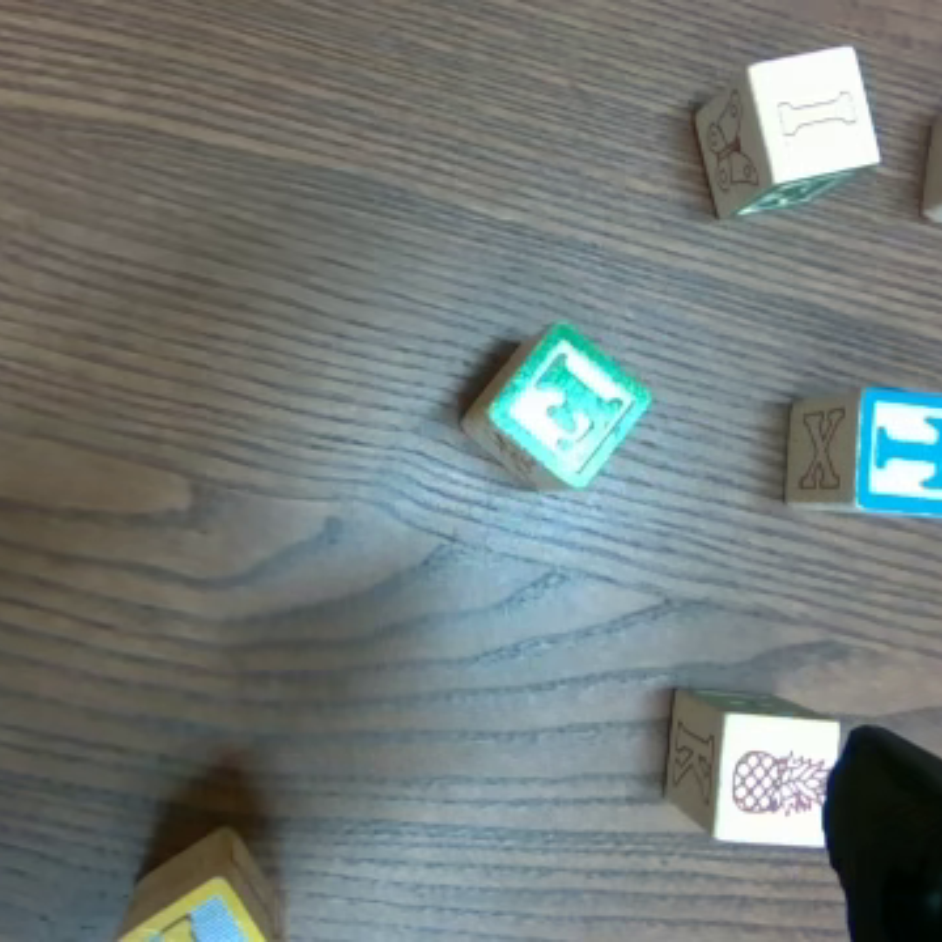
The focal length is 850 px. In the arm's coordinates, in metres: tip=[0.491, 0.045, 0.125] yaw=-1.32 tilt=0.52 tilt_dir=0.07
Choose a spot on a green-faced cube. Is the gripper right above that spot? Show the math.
Green-faced cube: pixel (558, 409)
Going straight down, the gripper lands at: (319, 631)
Error right in the image ~ 0.053 m
Error up in the image ~ 0.055 m
Image right, in the arm's axes = (cos(yaw), sin(yaw)) = (cos(-1.32), sin(-1.32)) = (0.248, -0.969)
Image up, in the arm's axes = (-sin(yaw), cos(yaw)) = (0.969, 0.248)
Move = error right * image right + error up * image up = 0.053 * (0.248, -0.969) + 0.055 * (0.969, 0.248) = (0.066, -0.038) m
Target = tip + move = (0.491, 0.045) + (0.066, -0.038) = (0.557, 0.007) m
Distance to move = sqrt(0.066**2 + (-0.038)**2) = 0.076 m
Lined up (within 0.02 m)? 0.076 >= 0.02, so no
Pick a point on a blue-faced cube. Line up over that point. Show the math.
Blue-faced cube: pixel (877, 440)
Going straight down, the gripper lands at: (319, 631)
Error right in the image ~ 0.136 m
Error up in the image ~ 0.050 m
Image right, in the arm's axes = (cos(yaw), sin(yaw)) = (cos(-1.32), sin(-1.32)) = (0.248, -0.969)
Image up, in the arm's axes = (-sin(yaw), cos(yaw)) = (0.969, 0.248)
Move = error right * image right + error up * image up = 0.136 * (0.248, -0.969) + 0.050 * (0.969, 0.248) = (0.082, -0.119) m
Target = tip + move = (0.491, 0.045) + (0.082, -0.119) = (0.573, -0.074) m
Distance to move = sqrt(0.082**2 + (-0.119)**2) = 0.145 m
Lined up to begin with (within 0.02 m)? 0.145 >= 0.02, so no
